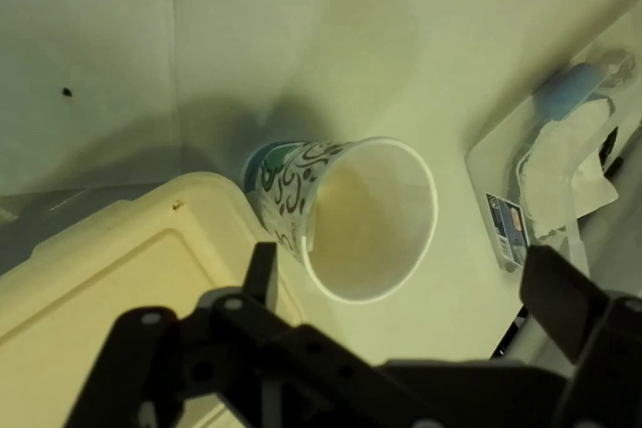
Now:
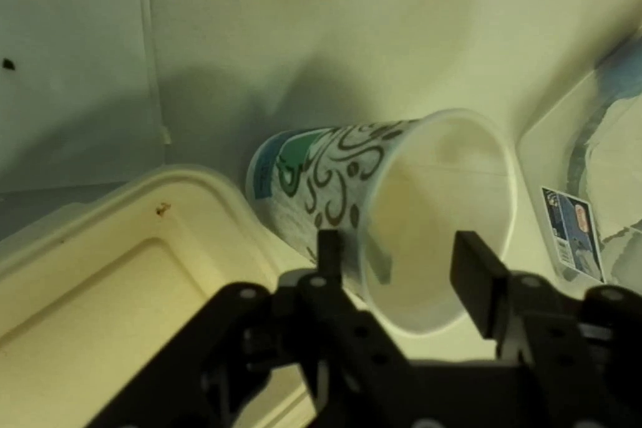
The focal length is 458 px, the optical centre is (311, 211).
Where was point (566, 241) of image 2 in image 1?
[506, 238]
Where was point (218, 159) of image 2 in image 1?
[222, 166]
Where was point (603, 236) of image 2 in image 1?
[538, 234]
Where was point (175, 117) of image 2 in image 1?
[189, 133]
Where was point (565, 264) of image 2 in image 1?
[506, 257]
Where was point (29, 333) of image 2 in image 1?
[71, 300]
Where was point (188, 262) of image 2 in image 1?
[196, 247]
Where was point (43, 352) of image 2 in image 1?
[82, 315]
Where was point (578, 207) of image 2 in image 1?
[512, 210]
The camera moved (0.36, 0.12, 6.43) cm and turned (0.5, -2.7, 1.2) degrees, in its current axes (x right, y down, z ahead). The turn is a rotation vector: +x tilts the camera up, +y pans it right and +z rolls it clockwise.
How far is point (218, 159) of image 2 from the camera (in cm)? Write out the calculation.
Same point in image 1: (222, 166)
Lens distortion: small
Without the rotation = (222, 166) rotated by (-0.5, 2.7, -1.2) degrees = (243, 172)
Parallax in x = 243 − 218 = 25 px
Pixels from centre = 243 − 311 = -68 px
Depth = (focal length × move right − pixels from centre × move ahead) ÷ parallax = (458 × 0.36 − (-68) × 6.43) ÷ 25 = (164.88 − (-437.24)) ÷ 25 = 602.12 ÷ 25 = 24.1 cm
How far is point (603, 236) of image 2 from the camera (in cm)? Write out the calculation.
Same point in image 1: (538, 234)
Lens distortion: small
Without the rotation = (538, 234) rotated by (-0.5, 2.7, -1.2) degrees = (566, 234)
Parallax in x = 566 − 603 = -37 px
Pixels from centre = 566 − 311 = 255 px
Depth = (focal length × move right − pixels from centre × move ahead) ÷ parallax = (458 × 0.36 − 255 × 6.43) ÷ (-37) = (164.88 − 1639.65) ÷ (-37) = -1474.77 ÷ (-37) = 39.9 cm
